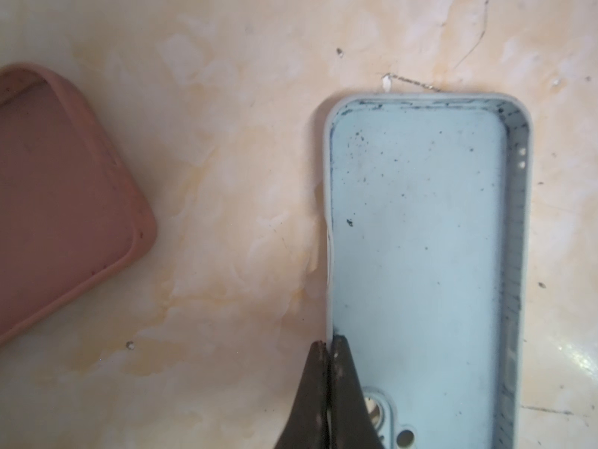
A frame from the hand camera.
Straight-line distance, point (113, 276) to point (193, 241)?
Options: 7.3 cm | 3.6 cm
Answer: 3.6 cm
Straight-line distance, point (494, 364) to point (125, 124)?
Options: 17.4 cm | 27.3 cm
Answer: 17.4 cm
Straight-line distance, point (342, 217) to point (452, 171)?
Options: 2.2 cm | 4.6 cm | 1.1 cm
Answer: 4.6 cm
please estimate depth for point (342, 217)
Options: 16.7 cm | 9.6 cm | 28.9 cm
Answer: 9.6 cm
